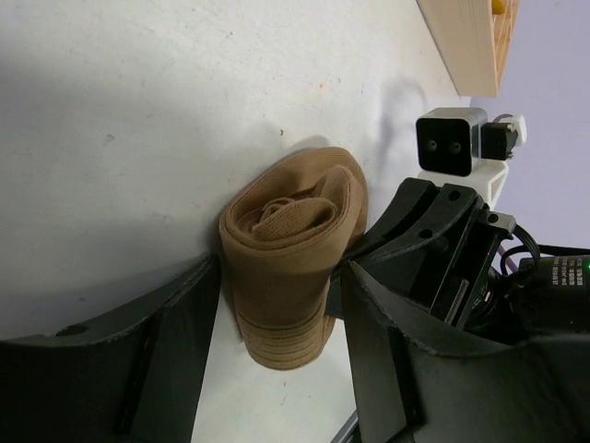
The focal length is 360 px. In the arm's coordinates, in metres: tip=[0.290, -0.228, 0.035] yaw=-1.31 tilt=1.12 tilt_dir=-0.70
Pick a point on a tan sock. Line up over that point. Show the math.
Tan sock: pixel (288, 230)
Where the gripper would land: (230, 252)
Offset right in the image ≈ -0.003 m
Offset up in the image ≈ 0.018 m
Image right, in the arm's axes = (cos(yaw), sin(yaw)) = (cos(-1.31), sin(-1.31)) = (0.258, -0.966)
Image up, in the arm's axes = (-sin(yaw), cos(yaw)) = (0.966, 0.258)
Move = offset right × image right + offset up × image up = -0.003 × (0.258, -0.966) + 0.018 × (0.966, 0.258) = (0.017, 0.008) m
Target = tip + move = (0.290, -0.228) + (0.017, 0.008) = (0.307, -0.220) m
Distance to move = √(0.017² + 0.008²) = 0.019 m
Lined up before moving (within 0.02 m)? 0.019 < 0.02, so yes
